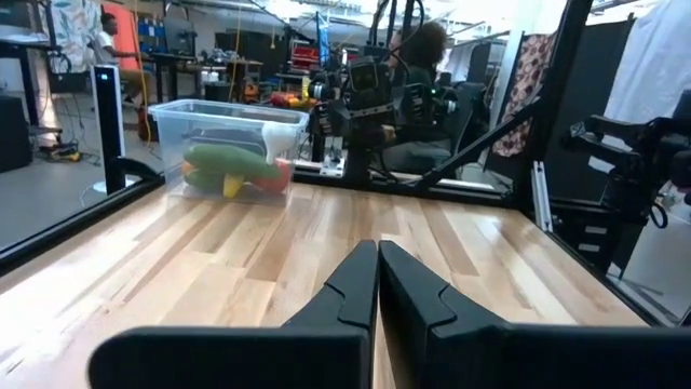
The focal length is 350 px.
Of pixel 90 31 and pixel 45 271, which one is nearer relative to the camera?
pixel 45 271

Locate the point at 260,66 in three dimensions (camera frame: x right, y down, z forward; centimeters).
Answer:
(-115.9, -174.8, 464.6)

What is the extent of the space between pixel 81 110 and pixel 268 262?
4.77m

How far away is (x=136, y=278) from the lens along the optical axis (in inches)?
15.38

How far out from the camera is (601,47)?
119.00 inches

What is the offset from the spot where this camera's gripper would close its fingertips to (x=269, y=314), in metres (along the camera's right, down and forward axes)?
(-0.091, 0.103, 0.253)

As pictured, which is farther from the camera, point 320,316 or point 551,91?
point 551,91

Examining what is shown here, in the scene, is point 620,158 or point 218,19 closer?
point 620,158

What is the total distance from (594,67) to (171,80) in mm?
4745

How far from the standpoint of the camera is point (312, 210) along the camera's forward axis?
0.64 metres

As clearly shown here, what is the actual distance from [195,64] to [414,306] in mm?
5252

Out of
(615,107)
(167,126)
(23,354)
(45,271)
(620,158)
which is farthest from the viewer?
(615,107)

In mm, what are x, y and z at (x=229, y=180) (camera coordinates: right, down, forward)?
(-208, -29, 616)

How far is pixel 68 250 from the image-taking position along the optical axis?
1.387 ft

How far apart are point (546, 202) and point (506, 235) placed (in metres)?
0.14

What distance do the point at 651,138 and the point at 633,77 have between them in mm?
2791

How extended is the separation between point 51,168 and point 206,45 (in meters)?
2.46

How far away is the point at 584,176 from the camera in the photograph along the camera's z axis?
282.4 cm

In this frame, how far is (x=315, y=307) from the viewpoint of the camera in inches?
2.59

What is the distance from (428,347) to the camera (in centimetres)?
6.1

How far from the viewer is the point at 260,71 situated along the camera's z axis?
184.88 inches

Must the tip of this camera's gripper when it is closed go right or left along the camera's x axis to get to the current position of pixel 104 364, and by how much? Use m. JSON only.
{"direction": "left", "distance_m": 0.035}

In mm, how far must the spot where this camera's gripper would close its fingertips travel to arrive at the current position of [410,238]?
478

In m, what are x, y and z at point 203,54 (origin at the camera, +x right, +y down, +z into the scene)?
(-1.903, -1.888, 4.587)

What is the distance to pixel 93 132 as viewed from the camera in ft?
12.23

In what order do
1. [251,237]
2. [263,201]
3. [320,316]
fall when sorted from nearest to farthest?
[320,316], [251,237], [263,201]

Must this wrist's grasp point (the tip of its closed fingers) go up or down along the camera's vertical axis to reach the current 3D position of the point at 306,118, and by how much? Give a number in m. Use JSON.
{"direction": "up", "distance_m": 0.168}
